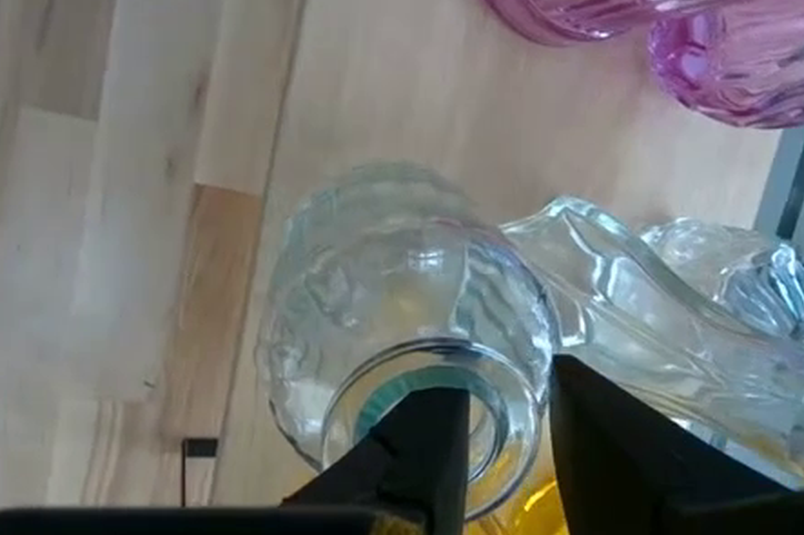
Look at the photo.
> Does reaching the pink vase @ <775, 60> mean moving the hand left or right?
right
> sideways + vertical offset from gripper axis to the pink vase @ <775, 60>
right: 8.0 cm, up: 5.6 cm
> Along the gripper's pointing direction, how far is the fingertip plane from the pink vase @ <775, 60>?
about 7.9 cm
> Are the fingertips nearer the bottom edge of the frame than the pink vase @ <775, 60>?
yes
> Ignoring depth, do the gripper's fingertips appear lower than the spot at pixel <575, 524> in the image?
no
